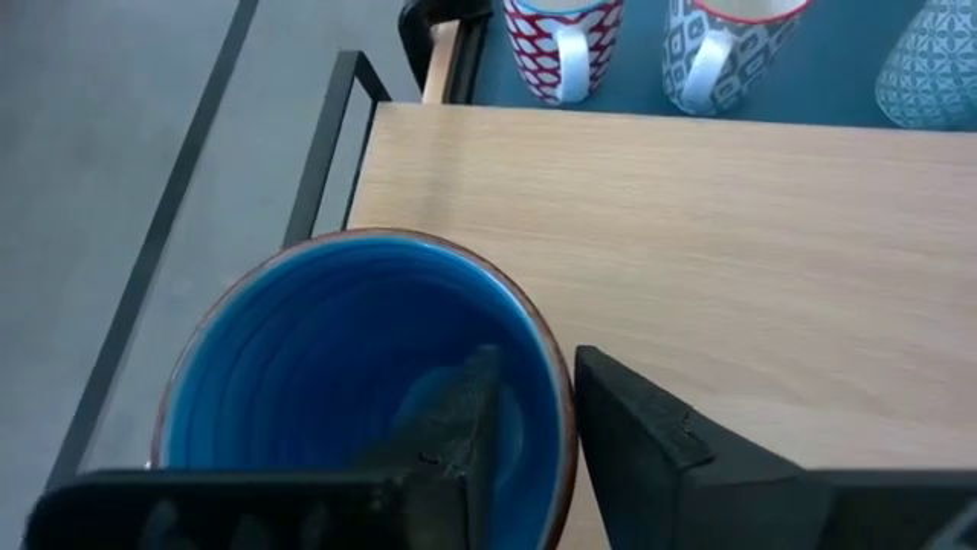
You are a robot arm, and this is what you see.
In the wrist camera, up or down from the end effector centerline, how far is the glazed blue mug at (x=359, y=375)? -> Down 1.5 cm.
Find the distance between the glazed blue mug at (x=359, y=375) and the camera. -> 13.5 cm.
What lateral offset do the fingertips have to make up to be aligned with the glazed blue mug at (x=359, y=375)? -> Left 4.7 cm.
